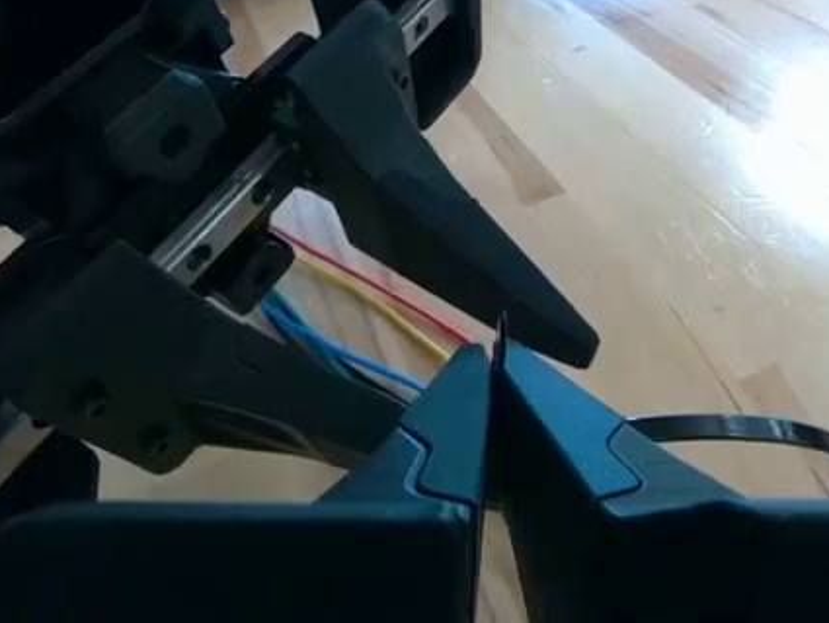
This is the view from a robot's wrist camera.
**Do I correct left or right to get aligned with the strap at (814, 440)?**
right

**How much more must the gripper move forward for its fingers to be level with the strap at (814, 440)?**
~5.3 cm

